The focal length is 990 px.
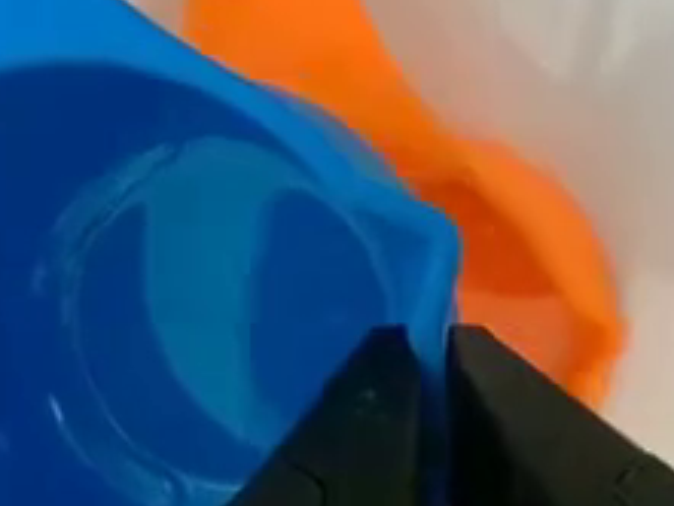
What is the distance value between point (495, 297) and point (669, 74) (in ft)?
0.184

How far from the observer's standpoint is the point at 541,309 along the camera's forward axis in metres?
0.192

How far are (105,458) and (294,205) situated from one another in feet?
0.145

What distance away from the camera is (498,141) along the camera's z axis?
20.7cm

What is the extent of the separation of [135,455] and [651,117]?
0.395 ft

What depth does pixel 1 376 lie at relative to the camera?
13.5cm

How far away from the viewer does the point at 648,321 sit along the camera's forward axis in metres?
0.203

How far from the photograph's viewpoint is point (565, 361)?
7.74 inches

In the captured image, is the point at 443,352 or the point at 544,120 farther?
the point at 544,120

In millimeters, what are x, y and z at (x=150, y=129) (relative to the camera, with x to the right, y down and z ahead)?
(-24, -16, 127)

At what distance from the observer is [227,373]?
0.136m

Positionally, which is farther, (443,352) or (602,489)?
(443,352)

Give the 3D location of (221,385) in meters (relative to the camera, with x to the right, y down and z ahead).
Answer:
(-0.016, 0.018, 0.136)

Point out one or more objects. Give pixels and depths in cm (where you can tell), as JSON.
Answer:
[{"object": "orange cup", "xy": [422, 190]}, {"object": "blue cup", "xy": [32, 300], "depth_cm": 13.6}]

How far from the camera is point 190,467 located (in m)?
0.137

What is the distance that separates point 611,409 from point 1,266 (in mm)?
132

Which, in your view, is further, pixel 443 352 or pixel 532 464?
pixel 443 352

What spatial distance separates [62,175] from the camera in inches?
5.14
